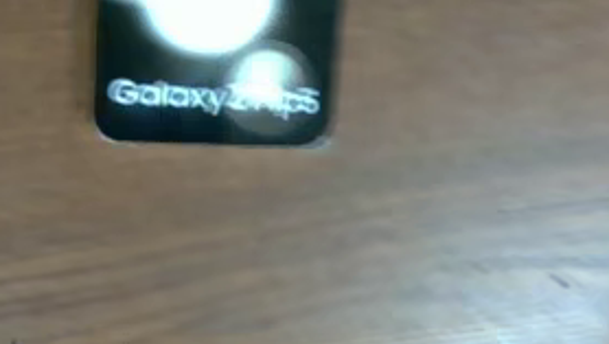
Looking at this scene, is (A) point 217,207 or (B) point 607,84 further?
(B) point 607,84

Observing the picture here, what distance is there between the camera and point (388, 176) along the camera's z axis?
0.750 feet

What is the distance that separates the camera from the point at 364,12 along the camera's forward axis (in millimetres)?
216

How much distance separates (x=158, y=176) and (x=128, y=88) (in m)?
0.028

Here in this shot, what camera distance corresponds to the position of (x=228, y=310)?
22.5cm

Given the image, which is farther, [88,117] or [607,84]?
[607,84]

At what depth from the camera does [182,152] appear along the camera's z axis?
211 millimetres

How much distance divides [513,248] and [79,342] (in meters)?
0.144

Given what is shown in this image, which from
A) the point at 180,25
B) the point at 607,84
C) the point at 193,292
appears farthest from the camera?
the point at 607,84

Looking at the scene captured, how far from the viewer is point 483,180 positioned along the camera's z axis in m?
0.237

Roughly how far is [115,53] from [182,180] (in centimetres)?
4.3

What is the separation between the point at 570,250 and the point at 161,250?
13.9 cm

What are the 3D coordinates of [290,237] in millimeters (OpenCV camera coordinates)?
(-5, 21, 225)

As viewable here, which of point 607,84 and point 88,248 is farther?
point 607,84

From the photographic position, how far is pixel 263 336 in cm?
22.9

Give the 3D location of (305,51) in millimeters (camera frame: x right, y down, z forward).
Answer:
(0, -35, 210)

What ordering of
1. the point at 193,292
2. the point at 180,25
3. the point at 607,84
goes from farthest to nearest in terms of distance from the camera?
the point at 607,84, the point at 193,292, the point at 180,25

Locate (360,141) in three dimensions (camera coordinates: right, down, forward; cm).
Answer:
(1.7, -1.0, 22.4)

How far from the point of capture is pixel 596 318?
0.258 meters

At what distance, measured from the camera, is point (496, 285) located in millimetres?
246

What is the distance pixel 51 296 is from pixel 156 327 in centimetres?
3.3

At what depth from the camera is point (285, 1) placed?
20.5cm

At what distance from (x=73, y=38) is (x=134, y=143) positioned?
35 millimetres
